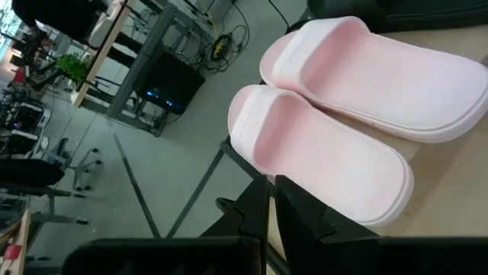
Input: lateral delta fingertips to the pink slide at pixel x=407, y=88
Output: Right 13.2 cm.
Input: How far ahead of the fingertips is the pink slide at pixel x=407, y=88, measured along the gripper's pointing direction?
Output: 12.3 cm.
Input: How much does the wrist need to advance for the fingertips to be even with the black slide at pixel x=389, y=15?
Output: 18.7 cm.
Input: Tell me whether the black slide at pixel x=389, y=15 sits left of the fingers. (yes/no)
Output: No.
